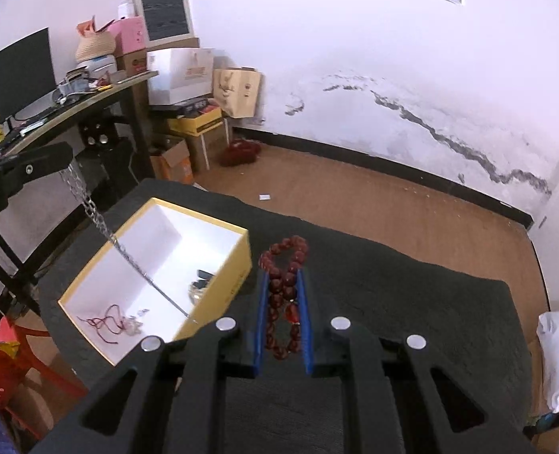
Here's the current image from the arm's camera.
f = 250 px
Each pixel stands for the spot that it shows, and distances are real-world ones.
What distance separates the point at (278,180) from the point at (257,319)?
1427 mm
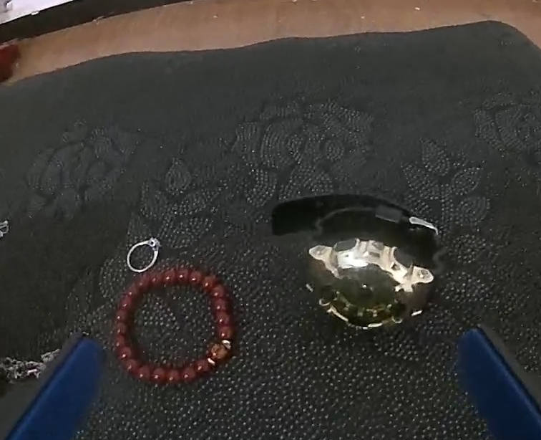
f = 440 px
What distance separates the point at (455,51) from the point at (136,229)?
294 mm
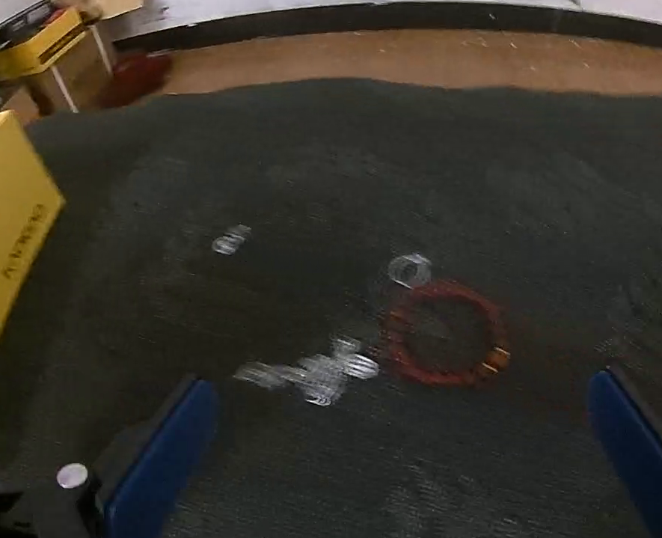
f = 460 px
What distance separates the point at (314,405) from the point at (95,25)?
1592 mm
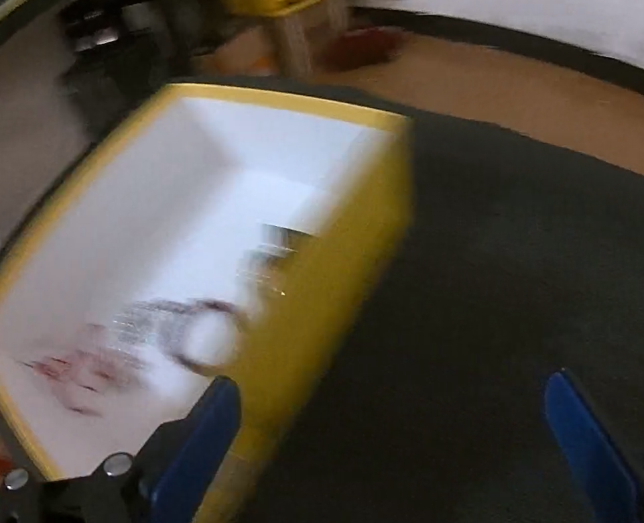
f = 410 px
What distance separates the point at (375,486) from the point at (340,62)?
1431 mm
